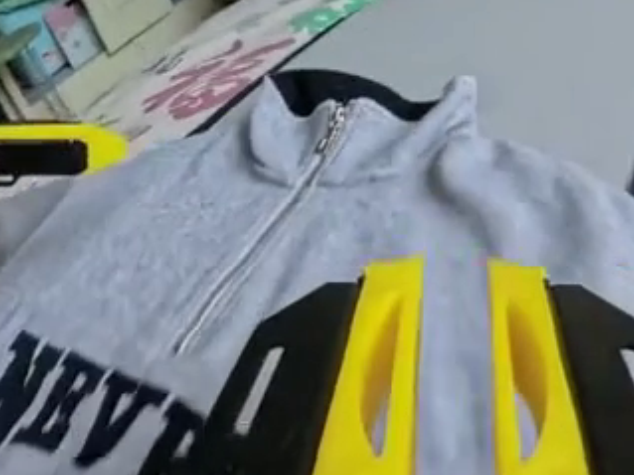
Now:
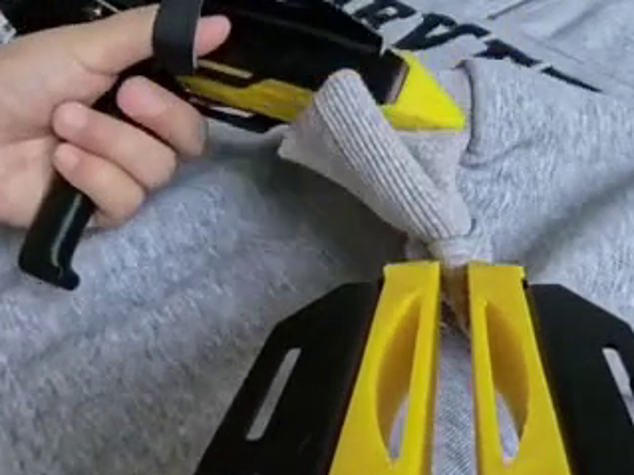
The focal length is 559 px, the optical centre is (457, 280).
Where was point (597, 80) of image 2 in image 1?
hidden
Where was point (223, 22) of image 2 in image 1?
moved
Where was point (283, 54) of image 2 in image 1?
moved
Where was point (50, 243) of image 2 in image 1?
moved
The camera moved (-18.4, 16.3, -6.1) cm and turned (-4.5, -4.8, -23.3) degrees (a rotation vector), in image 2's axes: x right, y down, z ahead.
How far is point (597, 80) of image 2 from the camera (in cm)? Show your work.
Match in image 1: hidden, so can't triangulate
Depth ≈ 36.5 cm
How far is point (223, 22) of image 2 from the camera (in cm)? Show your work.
Match in image 1: it moved, so can't triangulate
Depth ≈ 18.5 cm
